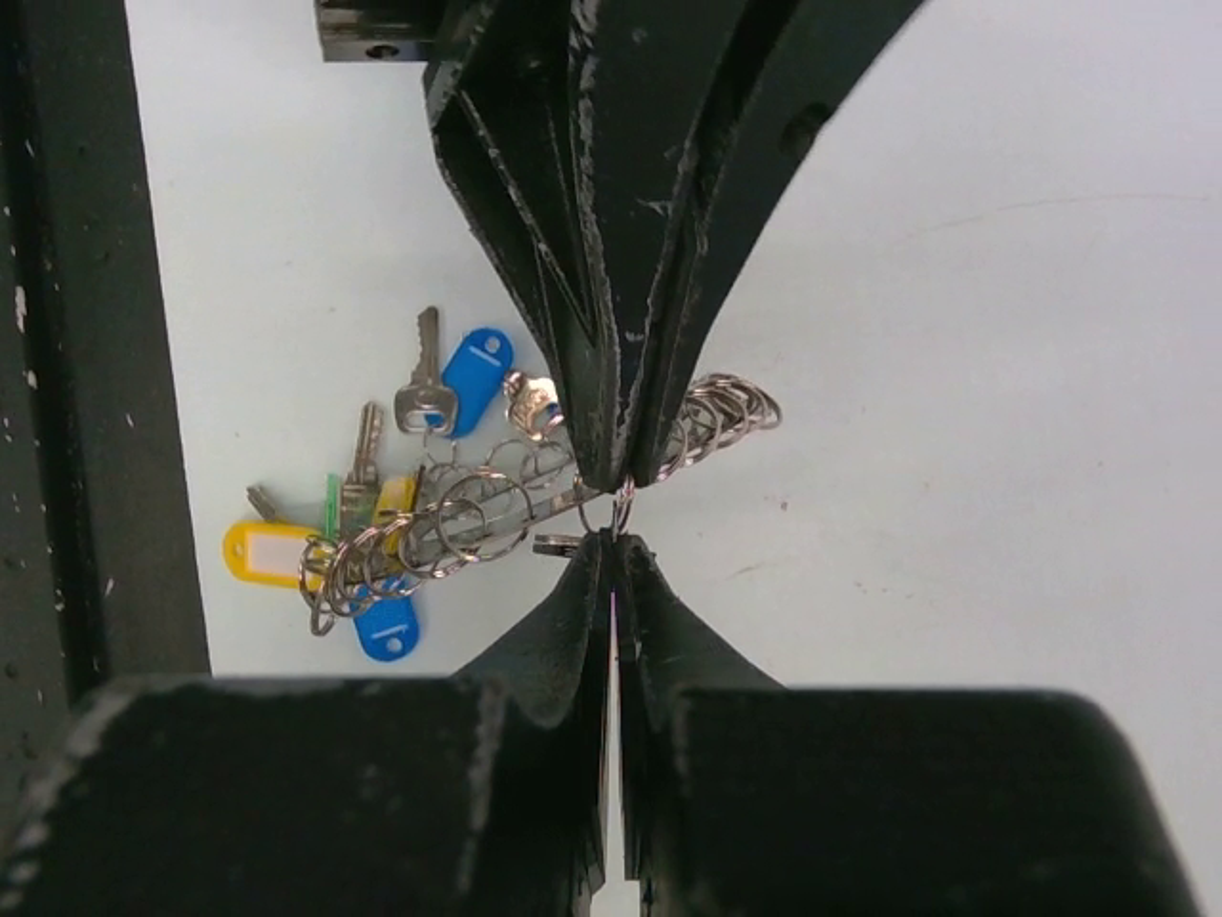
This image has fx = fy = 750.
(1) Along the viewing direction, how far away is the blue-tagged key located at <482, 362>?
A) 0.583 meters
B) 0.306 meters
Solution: B
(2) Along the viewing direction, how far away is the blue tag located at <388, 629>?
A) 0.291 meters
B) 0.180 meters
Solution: A
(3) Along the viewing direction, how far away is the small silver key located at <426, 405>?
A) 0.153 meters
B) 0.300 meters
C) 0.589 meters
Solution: B
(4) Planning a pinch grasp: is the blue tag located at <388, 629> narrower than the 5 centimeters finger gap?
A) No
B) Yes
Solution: B
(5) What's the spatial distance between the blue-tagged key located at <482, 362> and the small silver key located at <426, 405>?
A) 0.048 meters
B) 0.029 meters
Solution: B
